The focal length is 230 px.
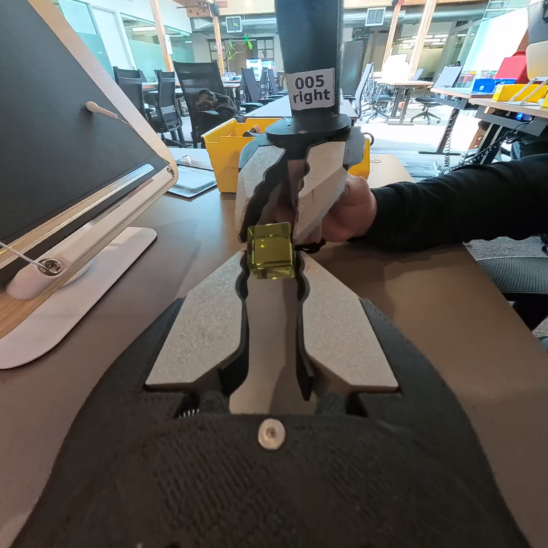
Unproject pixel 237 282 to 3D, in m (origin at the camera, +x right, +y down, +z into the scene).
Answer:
(-0.016, 0.004, 0.102)

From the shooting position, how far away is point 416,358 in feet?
0.23

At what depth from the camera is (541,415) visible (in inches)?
6.26

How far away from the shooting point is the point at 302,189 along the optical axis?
0.436 ft

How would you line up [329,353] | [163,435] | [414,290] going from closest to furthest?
[163,435] < [329,353] < [414,290]

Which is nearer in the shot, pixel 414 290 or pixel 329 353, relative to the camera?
pixel 329 353

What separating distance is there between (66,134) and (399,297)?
352 millimetres

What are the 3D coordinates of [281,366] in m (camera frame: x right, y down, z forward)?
(0.006, 0.076, 0.189)

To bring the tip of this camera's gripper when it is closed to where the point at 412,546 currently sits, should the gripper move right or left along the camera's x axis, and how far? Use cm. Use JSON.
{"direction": "right", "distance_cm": 2.2}

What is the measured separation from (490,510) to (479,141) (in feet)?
15.19

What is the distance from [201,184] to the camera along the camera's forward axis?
49.2 cm

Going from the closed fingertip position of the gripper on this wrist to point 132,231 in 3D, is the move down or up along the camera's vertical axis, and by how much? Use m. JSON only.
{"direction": "up", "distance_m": 0.050}

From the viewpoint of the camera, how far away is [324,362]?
69mm

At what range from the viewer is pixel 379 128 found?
182.89 inches

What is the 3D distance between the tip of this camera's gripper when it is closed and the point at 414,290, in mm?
188

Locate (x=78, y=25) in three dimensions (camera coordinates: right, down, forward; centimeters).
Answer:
(-386.9, -490.6, 454.0)

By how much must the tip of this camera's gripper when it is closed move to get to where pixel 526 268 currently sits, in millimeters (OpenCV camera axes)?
(387, 6, 200)

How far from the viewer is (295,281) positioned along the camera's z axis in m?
0.27

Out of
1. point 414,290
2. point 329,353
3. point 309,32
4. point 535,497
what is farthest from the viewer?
point 414,290

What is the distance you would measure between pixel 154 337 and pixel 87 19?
25.503ft

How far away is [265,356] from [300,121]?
8.26 inches

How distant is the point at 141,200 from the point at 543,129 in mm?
2340

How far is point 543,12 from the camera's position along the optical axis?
4.941 feet

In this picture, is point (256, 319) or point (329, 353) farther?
point (256, 319)

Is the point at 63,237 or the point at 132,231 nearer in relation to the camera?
the point at 63,237

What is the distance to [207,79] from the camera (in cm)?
194.4
